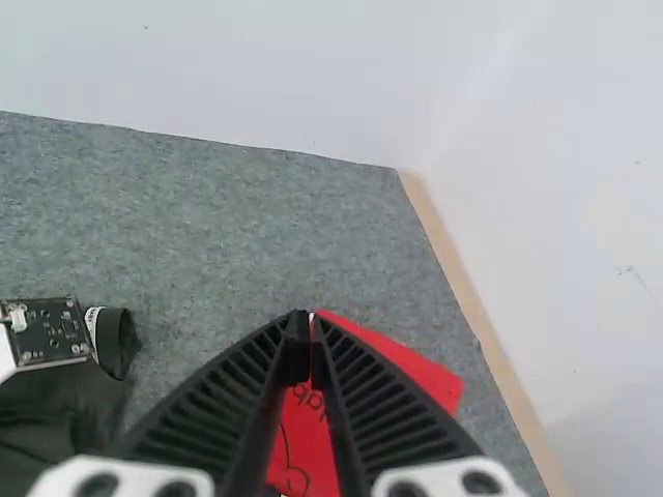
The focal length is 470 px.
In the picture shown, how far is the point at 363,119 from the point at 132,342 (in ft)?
1.256

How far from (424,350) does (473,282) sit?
0.524ft

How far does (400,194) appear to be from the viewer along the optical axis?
2.160ft

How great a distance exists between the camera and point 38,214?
1.431 feet

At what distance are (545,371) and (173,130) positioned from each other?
521 millimetres

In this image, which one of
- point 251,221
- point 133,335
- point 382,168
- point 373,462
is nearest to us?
point 373,462

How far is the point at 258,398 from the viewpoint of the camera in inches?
3.81

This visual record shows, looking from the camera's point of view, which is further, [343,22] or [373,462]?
[343,22]

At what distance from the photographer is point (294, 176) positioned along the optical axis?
599 mm

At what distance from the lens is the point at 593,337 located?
1.637 ft

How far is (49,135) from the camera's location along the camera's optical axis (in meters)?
0.496

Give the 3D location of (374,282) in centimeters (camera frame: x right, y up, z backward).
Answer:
(5.5, -4.3, -54.6)

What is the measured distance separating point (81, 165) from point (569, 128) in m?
0.516

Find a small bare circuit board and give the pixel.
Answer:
(42,331)

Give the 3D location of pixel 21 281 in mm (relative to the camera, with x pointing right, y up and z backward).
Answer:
(-256, -30, -394)

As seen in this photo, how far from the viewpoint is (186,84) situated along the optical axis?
0.513m

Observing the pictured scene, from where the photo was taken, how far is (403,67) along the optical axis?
0.549m
